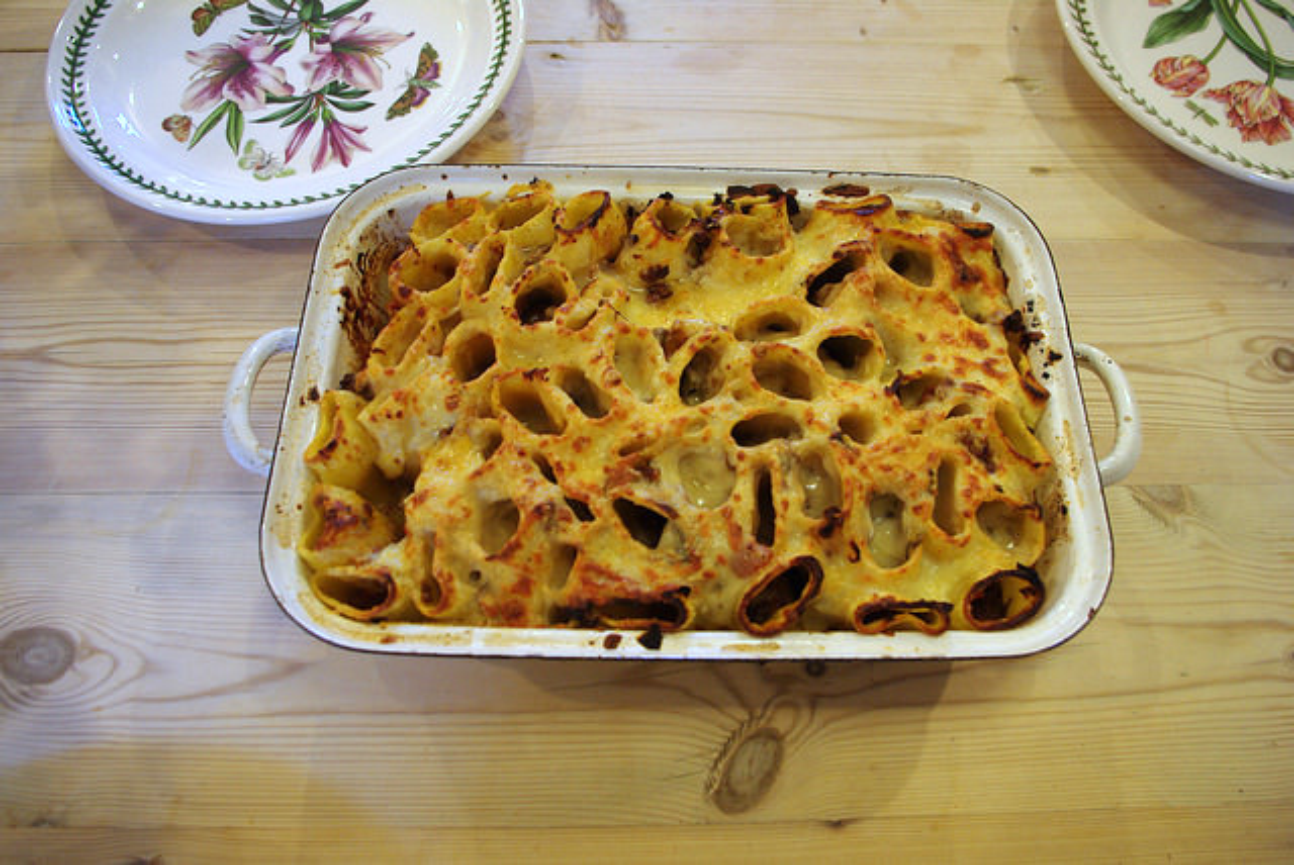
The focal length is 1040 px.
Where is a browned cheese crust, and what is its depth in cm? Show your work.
Position in the image: (688, 419)
Edges: (318, 431), (1040, 413)
Apparent size = sqrt((1040 - 318)^2 + (431 - 413)^2) = 722 px
Real size ≈ 31.4 cm
Depth = focal length * real size / apparent size = 1040 * 31.4 / 722 = 45.2 cm
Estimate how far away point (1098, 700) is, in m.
0.501
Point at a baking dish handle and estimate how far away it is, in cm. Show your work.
Position in the image: (241, 401)
Edges: (239, 463), (271, 330)
Apparent size = sqrt((271 - 239)^2 + (463 - 330)^2) = 137 px
Real size ≈ 6.1 cm
Depth = focal length * real size / apparent size = 1040 * 6.1 / 137 = 46.3 cm
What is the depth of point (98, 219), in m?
0.641
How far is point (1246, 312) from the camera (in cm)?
61.2
